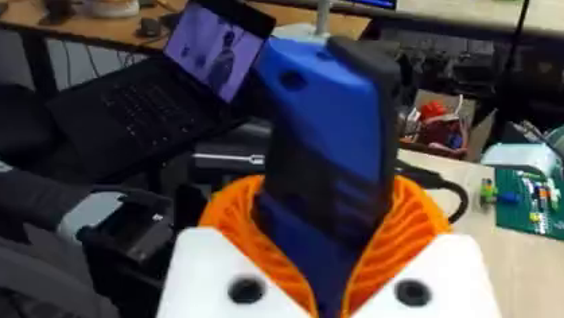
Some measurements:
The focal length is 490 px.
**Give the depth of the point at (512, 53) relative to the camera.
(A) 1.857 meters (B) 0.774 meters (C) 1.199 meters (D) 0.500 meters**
A

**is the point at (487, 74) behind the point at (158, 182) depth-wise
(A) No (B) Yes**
B

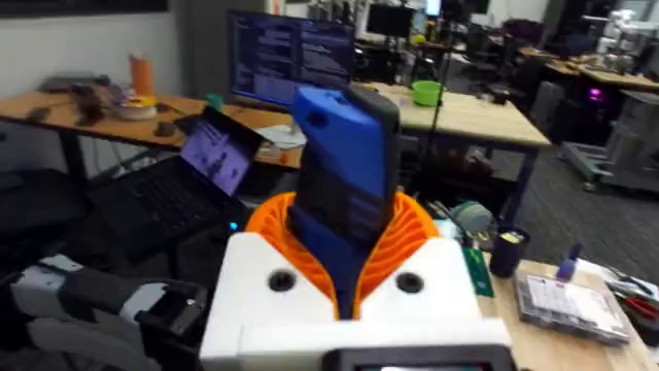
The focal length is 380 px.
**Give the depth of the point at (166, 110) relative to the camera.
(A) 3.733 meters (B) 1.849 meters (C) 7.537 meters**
B

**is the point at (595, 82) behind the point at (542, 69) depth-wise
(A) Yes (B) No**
B

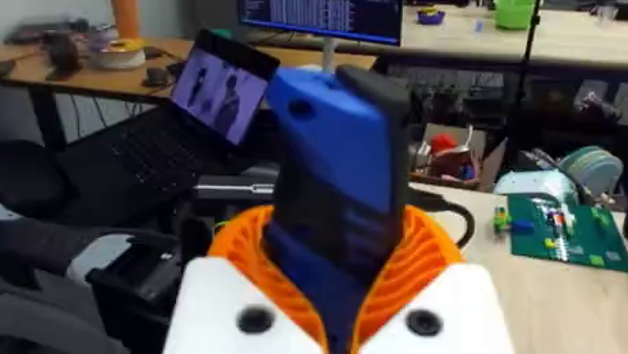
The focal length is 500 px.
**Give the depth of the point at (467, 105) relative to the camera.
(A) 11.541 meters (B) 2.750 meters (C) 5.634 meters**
B

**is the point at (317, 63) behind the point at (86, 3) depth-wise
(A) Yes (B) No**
B

